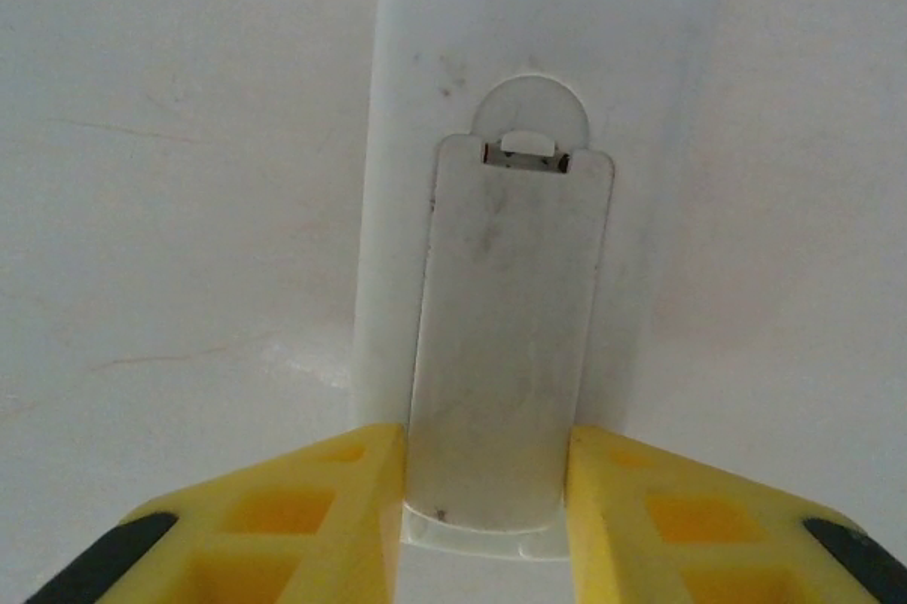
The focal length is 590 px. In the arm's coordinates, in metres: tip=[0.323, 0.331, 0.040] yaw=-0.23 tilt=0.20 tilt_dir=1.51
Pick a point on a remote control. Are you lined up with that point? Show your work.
Remote control: pixel (528, 17)
Where the gripper would land: (487, 454)
Error right in the image ≈ 0.005 m
Error up in the image ≈ 0.066 m
Image right, in the arm's axes = (cos(yaw), sin(yaw)) = (cos(-0.23), sin(-0.23)) = (0.974, -0.228)
Image up, in the arm's axes = (-sin(yaw), cos(yaw)) = (0.228, 0.974)
Move = error right · image right + error up · image up = 0.005 · (0.974, -0.228) + 0.066 · (0.228, 0.974) = (0.020, 0.063) m
New position = tip + move = (0.323, 0.331) + (0.020, 0.063) = (0.343, 0.394) m
Length of the move = √(0.020² + 0.063²) = 0.066 m
Lined up (within 0.02 m)? 0.066 ≥ 0.02, so no
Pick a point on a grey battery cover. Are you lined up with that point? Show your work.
Grey battery cover: pixel (513, 335)
Where the gripper would land: (487, 454)
Error right in the image ≈ 0.003 m
Error up in the image ≈ 0.020 m
Image right, in the arm's axes = (cos(yaw), sin(yaw)) = (cos(-0.23), sin(-0.23)) = (0.974, -0.228)
Image up, in the arm's axes = (-sin(yaw), cos(yaw)) = (0.228, 0.974)
Move = error right · image right + error up · image up = 0.003 · (0.974, -0.228) + 0.020 · (0.228, 0.974) = (0.007, 0.019) m
New position = tip + move = (0.323, 0.331) + (0.007, 0.019) = (0.330, 0.350) m
Length of the move = √(0.007² + 0.019²) = 0.02025 m
Lined up (within 0.02 m)? 0.02025 ≥ 0.02, so no
